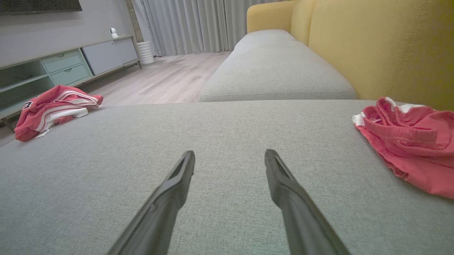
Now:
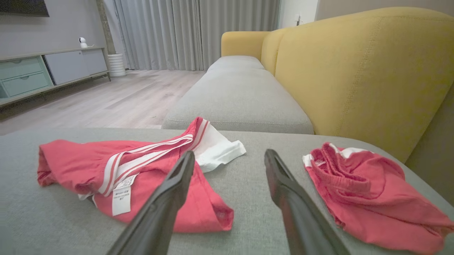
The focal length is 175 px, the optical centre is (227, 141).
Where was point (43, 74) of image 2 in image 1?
[83, 65]
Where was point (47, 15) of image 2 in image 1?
[80, 9]
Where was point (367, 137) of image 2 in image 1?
[421, 102]
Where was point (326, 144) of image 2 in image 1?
[382, 99]
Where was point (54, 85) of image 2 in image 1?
[93, 76]
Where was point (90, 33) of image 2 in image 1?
[118, 23]
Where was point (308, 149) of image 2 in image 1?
[356, 110]
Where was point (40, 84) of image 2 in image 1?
[82, 75]
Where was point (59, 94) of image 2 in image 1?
[98, 84]
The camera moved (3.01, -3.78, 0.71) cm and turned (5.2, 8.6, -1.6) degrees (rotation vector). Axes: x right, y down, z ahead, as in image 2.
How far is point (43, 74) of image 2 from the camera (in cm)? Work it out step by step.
In image 1: (83, 65)
Lens distortion: too large to triangulate
Depth ≈ 174.3 cm
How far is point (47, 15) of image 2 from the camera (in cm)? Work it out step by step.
In image 1: (80, 9)
Lens distortion: too large to triangulate
Depth ≈ 194.1 cm
